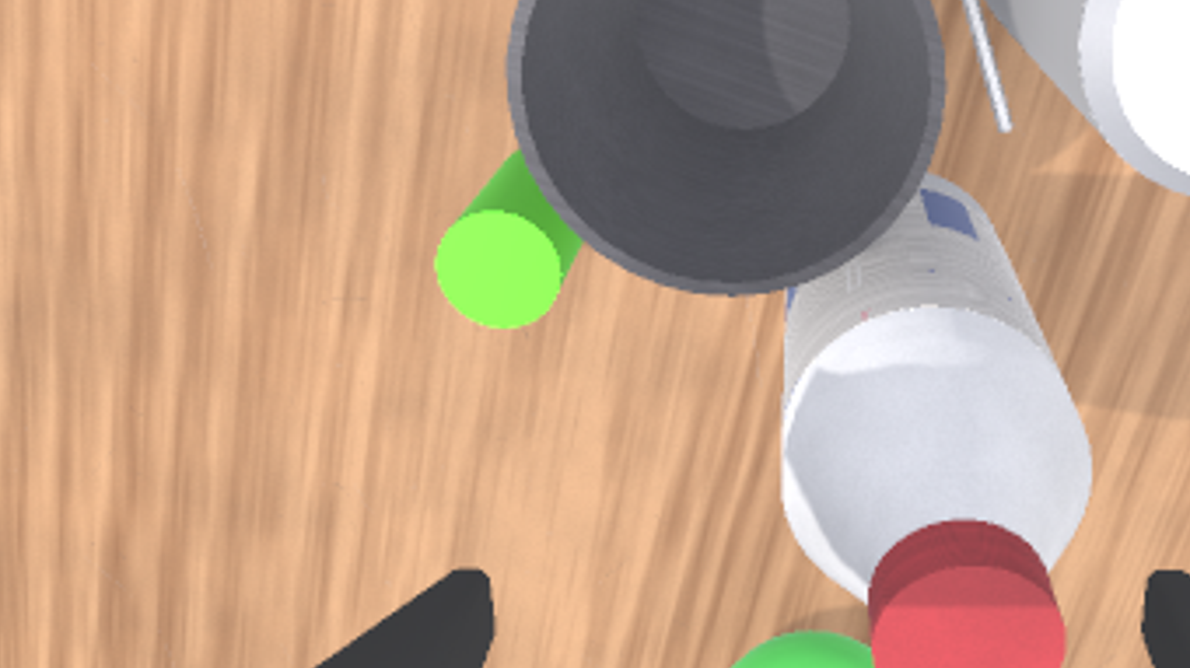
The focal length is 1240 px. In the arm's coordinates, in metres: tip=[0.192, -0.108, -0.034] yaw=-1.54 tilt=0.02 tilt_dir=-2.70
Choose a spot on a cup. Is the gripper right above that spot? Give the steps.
Cup: pixel (726, 75)
Going straight down, the gripper lands at: (812, 403)
Gap right in the picture ≈ -0.021 m
Gap up in the picture ≈ 0.039 m
Picture right, in the arm's axes = (cos(yaw), sin(yaw)) = (cos(-1.54), sin(-1.54)) = (0.031, -1.000)
Picture up, in the arm's axes = (-sin(yaw), cos(yaw)) = (1.000, 0.031)
Move = gap right * picture right + gap up * picture up = -0.021 * (0.031, -1.000) + 0.039 * (1.000, 0.031) = (0.038, 0.022) m
New position = tip + move = (0.192, -0.108) + (0.038, 0.022) = (0.230, -0.086) m
Distance to move = sqrt(0.038^2 + 0.022^2) = 0.044 m
Lined up (within 0.02 m)? 0.044 >= 0.02, so no
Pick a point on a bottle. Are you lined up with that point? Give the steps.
Bottle: pixel (936, 459)
Going straight down, the gripper lands at: (812, 403)
Gap right in the picture ≈ 0.021 m
Gap up in the picture ≈ 0.000 m
Picture right, in the arm's axes = (cos(yaw), sin(yaw)) = (cos(-1.54), sin(-1.54)) = (0.031, -1.000)
Picture up, in the arm's axes = (-sin(yaw), cos(yaw)) = (1.000, 0.031)
Move = gap right * picture right + gap up * picture up = 0.021 * (0.031, -1.000) + 0.000 * (1.000, 0.031) = (0.001, -0.021) m
New position = tip + move = (0.192, -0.108) + (0.001, -0.021) = (0.193, -0.129) m
Distance to move = sqrt(0.001^2 + (-0.021)^2) = 0.021 m
Lined up (within 0.02 m)? 0.021 >= 0.02, so no
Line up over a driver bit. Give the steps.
Driver bit: pixel (985, 50)
Going straight down, the gripper lands at: (812, 403)
Gap right in the picture ≈ 0.045 m
Gap up in the picture ≈ 0.044 m
Picture right, in the arm's axes = (cos(yaw), sin(yaw)) = (cos(-1.54), sin(-1.54)) = (0.031, -1.000)
Picture up, in the arm's axes = (-sin(yaw), cos(yaw)) = (1.000, 0.031)
Move = gap right * picture right + gap up * picture up = 0.045 * (0.031, -1.000) + 0.044 * (1.000, 0.031) = (0.045, -0.044) m
New position = tip + move = (0.192, -0.108) + (0.045, -0.044) = (0.237, -0.152) m
Distance to move = sqrt(0.045^2 + (-0.044)^2) = 0.063 m
Lined up before moving (within 0.02 m)? 0.063 >= 0.02, so no
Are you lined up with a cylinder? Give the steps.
Cylinder: pixel (505, 250)
Going straight down, the gripper lands at: (812, 403)
Gap right in the picture ≈ -0.069 m
Gap up in the picture ≈ 0.011 m
Picture right, in the arm's axes = (cos(yaw), sin(yaw)) = (cos(-1.54), sin(-1.54)) = (0.031, -1.000)
Picture up, in the arm's axes = (-sin(yaw), cos(yaw)) = (1.000, 0.031)
Move = gap right * picture right + gap up * picture up = -0.069 * (0.031, -1.000) + 0.011 * (1.000, 0.031) = (0.009, 0.069) m
New position = tip + move = (0.192, -0.108) + (0.009, 0.069) = (0.201, -0.039) m
Distance to move = sqrt(0.009^2 + 0.069^2) = 0.070 m
Lined up (within 0.02 m)? 0.070 >= 0.02, so no
